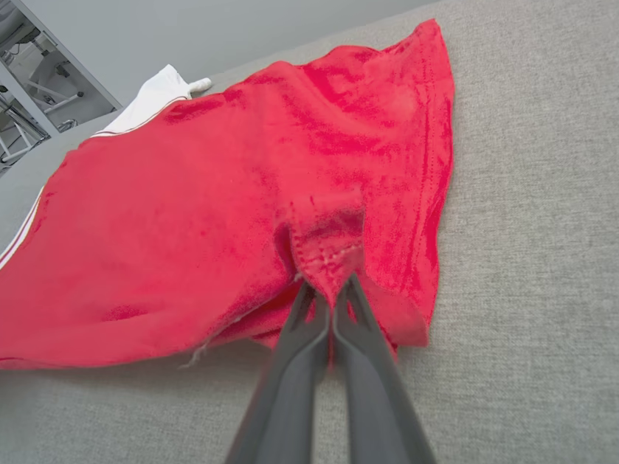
Out of the point at <171, 78> and the point at <521, 461>, which is closer in?
=> point at <521, 461>
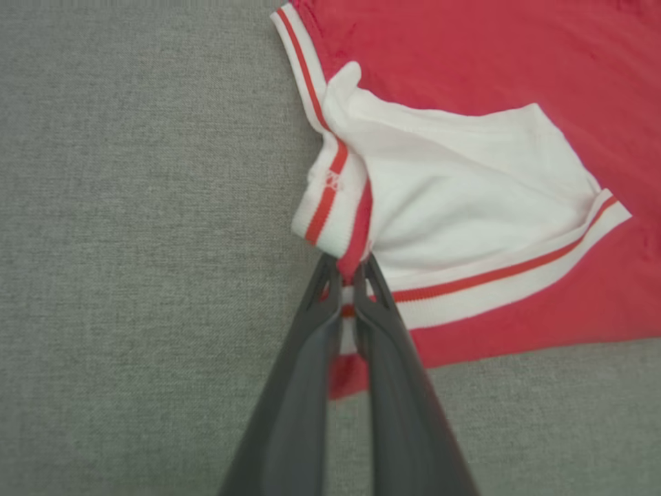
Out of the point at <514, 412> and the point at <610, 145>, which is closer in?
=> point at <514, 412>
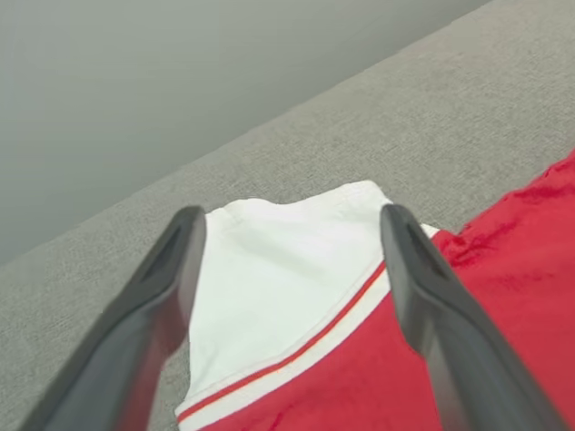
Out of the point at <8, 256> and the point at <281, 337>, which is closer in?
=> point at <281, 337>
